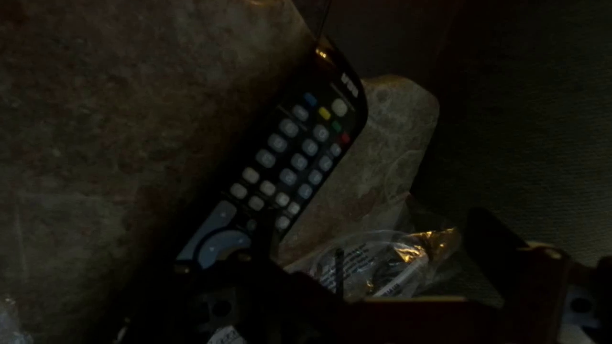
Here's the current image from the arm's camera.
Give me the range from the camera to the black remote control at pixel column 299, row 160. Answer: 0.165 m
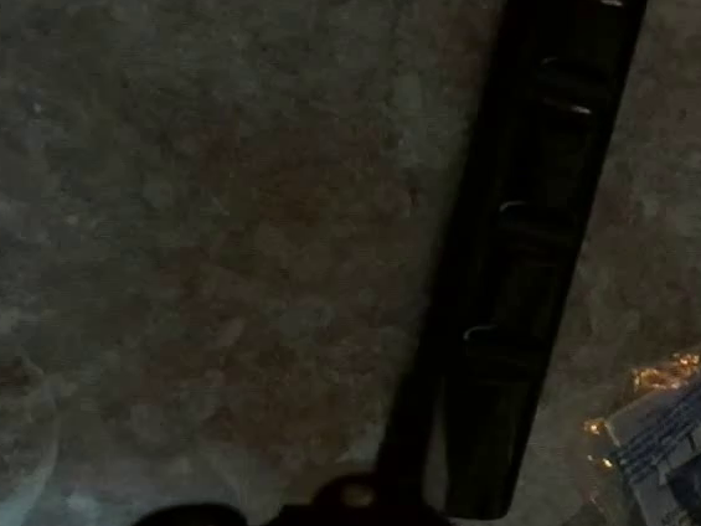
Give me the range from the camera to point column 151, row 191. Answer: 0.316 m
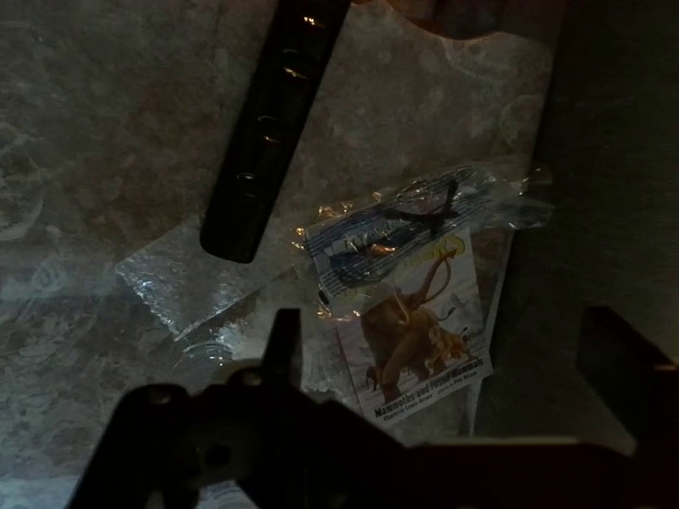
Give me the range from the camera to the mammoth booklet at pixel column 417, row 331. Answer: 0.513 m
